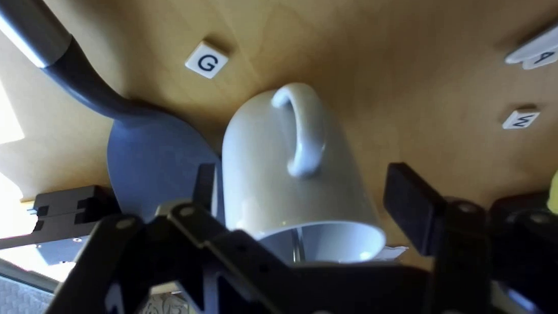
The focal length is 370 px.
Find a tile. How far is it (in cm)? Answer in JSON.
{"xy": [207, 60], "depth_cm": 20.4}
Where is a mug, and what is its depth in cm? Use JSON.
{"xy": [258, 171], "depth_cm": 19.0}
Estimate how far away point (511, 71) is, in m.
0.237
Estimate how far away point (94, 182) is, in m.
0.301
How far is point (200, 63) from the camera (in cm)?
20.6
